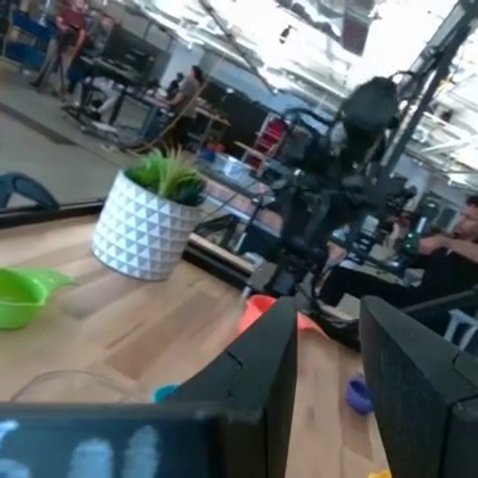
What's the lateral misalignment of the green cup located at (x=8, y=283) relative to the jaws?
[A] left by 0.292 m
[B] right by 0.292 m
[A] left by 0.292 m

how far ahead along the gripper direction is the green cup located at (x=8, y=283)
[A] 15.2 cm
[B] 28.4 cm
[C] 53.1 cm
[B] 28.4 cm

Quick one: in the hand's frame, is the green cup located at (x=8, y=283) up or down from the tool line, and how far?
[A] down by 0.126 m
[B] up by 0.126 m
[A] down by 0.126 m

